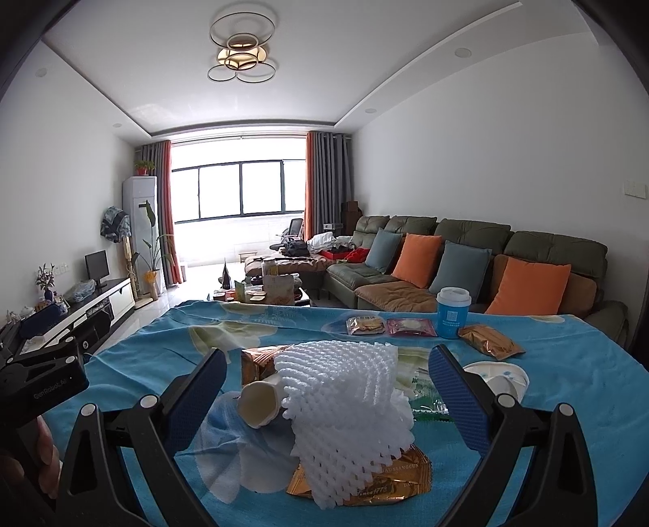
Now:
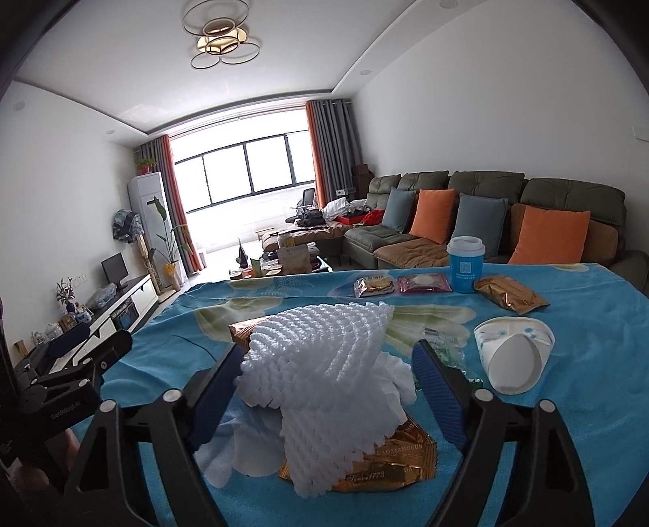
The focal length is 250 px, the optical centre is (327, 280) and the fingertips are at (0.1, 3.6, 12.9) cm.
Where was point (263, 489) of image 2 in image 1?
[274, 505]
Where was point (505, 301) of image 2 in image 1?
[486, 348]
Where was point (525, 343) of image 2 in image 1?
[504, 383]
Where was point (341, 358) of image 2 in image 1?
[372, 388]
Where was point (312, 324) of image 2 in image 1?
[340, 359]
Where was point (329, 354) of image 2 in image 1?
[361, 384]
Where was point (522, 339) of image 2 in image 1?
[502, 380]
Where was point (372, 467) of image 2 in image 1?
[376, 482]
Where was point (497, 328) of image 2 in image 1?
[479, 371]
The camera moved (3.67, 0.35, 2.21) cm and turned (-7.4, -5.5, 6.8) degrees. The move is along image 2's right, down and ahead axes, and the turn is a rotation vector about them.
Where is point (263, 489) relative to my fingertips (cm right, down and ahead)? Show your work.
Match in image 1: (274, 505)
Lens distortion: too large to triangulate
Estimated depth ~ 12.4 cm
Right of the camera ~ -4.4 cm
Down from the camera ~ 14.6 cm
From the fingertips = (right, down, depth) - fingertips = (-4.4, 14.6, 12.4) - (0.1, 3.6, 12.9) = (-4.5, 11.0, -0.5) cm
Between the fingers? no
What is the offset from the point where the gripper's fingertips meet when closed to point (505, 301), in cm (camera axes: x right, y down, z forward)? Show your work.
Match in image 1: (486, 348)
Lens distortion: noticeable, but triangulation still works here
Without the rotation = (486, 348) rotated by (7.4, 5.5, -6.8) degrees = (523, 296)
Shift in x = 523 - 505 = 18 px
Pixels from centre = 523 - 327 = 196 px
Depth = (focal length * move right - pixels from centre * move ahead) / shift = (250 * 3.67 - 196 * 2.21) / 18 = (917.5 - 433.16) / 18 = 484.34 / 18 = 26.9 cm
Right of the camera ~ 23.7 cm
Down from the camera ~ 2.8 cm
From the fingertips = (right, down, depth) - fingertips = (23.7, 2.8, 26.9) - (0.1, 3.6, 12.9) = (23.6, -0.8, 14.0) cm
Between the fingers? no
